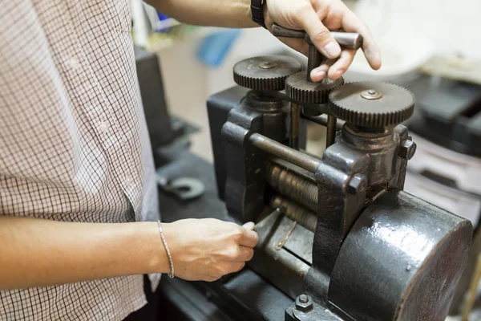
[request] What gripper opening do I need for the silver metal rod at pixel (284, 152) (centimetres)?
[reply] About 1.7 centimetres
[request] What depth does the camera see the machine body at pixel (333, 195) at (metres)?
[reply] About 0.747 metres
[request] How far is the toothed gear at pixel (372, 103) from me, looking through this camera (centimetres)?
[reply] About 72.9 centimetres
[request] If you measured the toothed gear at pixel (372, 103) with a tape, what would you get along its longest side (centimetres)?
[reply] About 9.6 centimetres
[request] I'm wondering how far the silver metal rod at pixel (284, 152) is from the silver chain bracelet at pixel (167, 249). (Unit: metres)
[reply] About 0.192 metres
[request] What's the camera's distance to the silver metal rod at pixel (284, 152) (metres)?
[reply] About 0.816 metres
